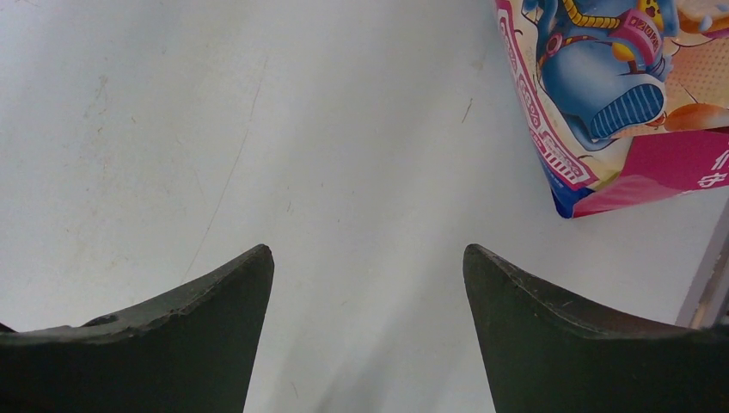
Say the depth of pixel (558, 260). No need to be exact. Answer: Approx. 13 in
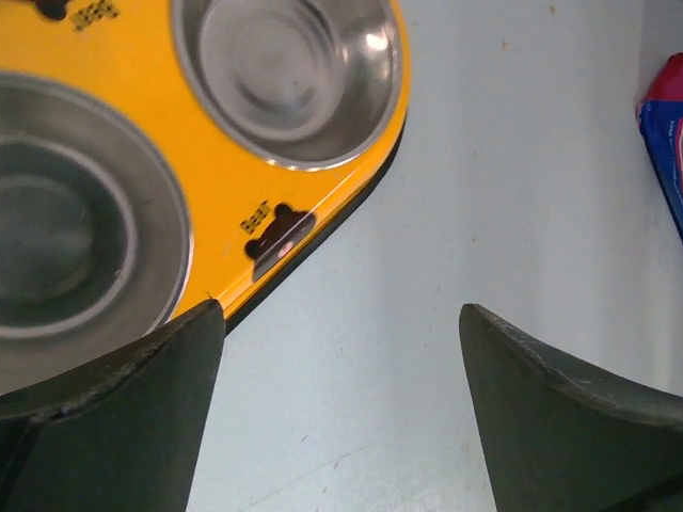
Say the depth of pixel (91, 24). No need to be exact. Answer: Approx. 8 in
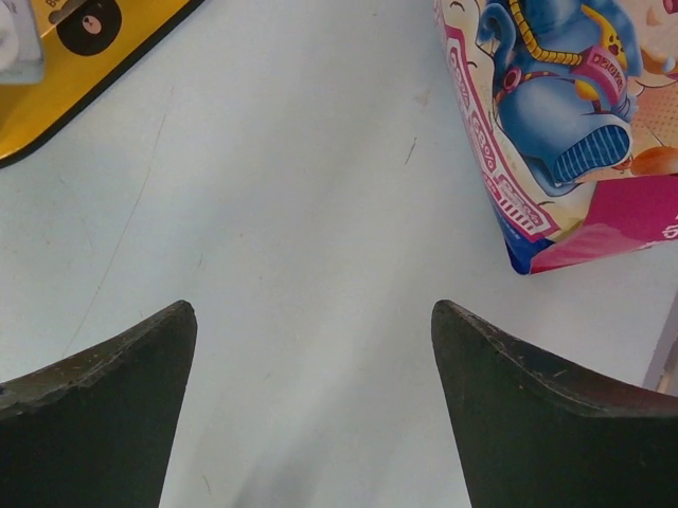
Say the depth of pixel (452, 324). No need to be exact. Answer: Approx. 5 in
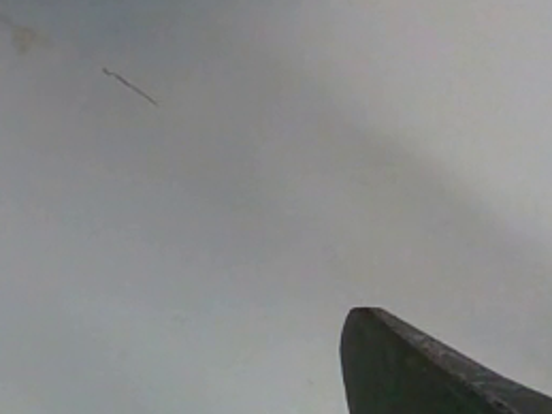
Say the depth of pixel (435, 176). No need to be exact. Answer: Approx. 18 in
